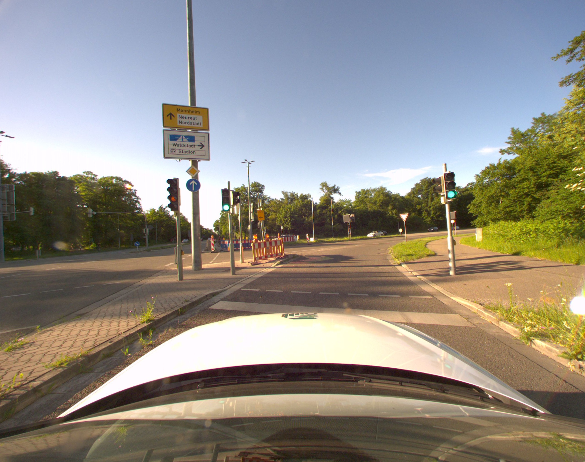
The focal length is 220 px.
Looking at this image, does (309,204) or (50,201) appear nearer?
(50,201)

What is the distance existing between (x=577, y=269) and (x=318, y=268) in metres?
7.53

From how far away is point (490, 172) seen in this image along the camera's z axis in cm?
2187

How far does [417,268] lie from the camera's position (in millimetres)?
8327

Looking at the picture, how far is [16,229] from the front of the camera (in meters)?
35.8

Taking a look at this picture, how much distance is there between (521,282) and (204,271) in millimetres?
10344

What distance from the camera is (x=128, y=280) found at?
8052 millimetres

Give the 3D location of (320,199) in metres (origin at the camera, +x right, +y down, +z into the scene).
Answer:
(7.59, -9.74, 70.52)

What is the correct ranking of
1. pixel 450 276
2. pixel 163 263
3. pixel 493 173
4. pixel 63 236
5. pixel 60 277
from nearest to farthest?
pixel 450 276 < pixel 60 277 < pixel 163 263 < pixel 493 173 < pixel 63 236

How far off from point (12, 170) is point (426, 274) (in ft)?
225

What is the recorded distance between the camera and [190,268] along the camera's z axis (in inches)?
407

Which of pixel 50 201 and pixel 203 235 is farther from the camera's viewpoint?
pixel 50 201

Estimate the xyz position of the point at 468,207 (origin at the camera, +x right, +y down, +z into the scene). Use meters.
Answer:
(18.56, -2.39, 23.66)

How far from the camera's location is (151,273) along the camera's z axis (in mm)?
9469

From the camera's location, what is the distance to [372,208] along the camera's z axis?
253ft

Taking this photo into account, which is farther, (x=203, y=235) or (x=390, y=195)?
(x=390, y=195)

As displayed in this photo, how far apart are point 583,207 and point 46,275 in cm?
2790

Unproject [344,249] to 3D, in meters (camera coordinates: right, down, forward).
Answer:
(3.89, 1.57, 17.71)

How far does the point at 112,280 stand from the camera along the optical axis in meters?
7.99

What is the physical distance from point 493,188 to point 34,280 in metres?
33.3

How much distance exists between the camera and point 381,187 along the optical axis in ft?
251

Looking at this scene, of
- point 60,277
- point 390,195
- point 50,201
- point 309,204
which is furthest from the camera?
point 390,195

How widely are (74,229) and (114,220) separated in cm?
997
